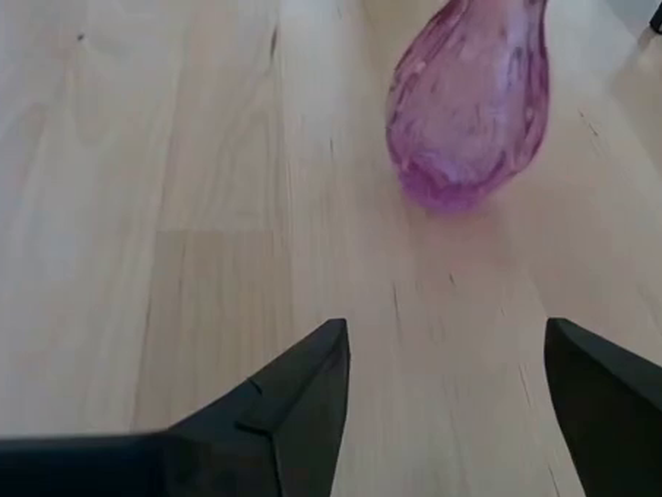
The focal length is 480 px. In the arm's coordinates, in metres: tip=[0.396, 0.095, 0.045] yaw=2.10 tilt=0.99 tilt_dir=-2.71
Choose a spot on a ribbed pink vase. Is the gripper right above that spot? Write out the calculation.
Ribbed pink vase: pixel (468, 92)
Going straight down, the gripper lands at: (411, 416)
Gap right in the image ~ 0.012 m
Gap up in the image ~ 0.094 m
Image right, in the arm's axes = (cos(yaw), sin(yaw)) = (cos(2.10), sin(2.10)) = (-0.505, 0.863)
Image up, in the arm's axes = (-sin(yaw), cos(yaw)) = (-0.863, -0.505)
Move = gap right * image right + gap up * image up = 0.012 * (-0.505, 0.863) + 0.094 * (-0.863, -0.505) = (-0.087, -0.037) m
Target = tip + move = (0.396, 0.095) + (-0.087, -0.037) = (0.309, 0.058) m
Length of the move = sqrt((-0.087)**2 + (-0.037)**2) = 0.095 m
Lined up (within 0.02 m)? 0.095 >= 0.02, so no
